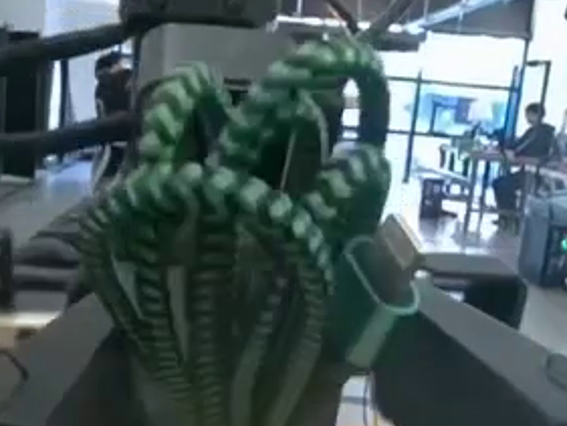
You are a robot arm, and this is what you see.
**Question:** Tell me the distance from the viewpoint to pixel (469, 75). Answer in m.
**Answer:** About 5.421 m

**Question:** For this image, determine the depth of pixel (400, 328). Answer in m.
**Answer:** About 0.096 m

**Question:** What's the distance to pixel (559, 297) from the camera position? Answer in m.
**Answer:** About 4.724 m

**Question:** What's the distance from my viewpoint to pixel (186, 79)? Answer in m.
**Answer:** About 0.088 m

**Question:** I'd like the distance from the camera to pixel (295, 118). Answer in m.
**Answer:** About 0.084 m

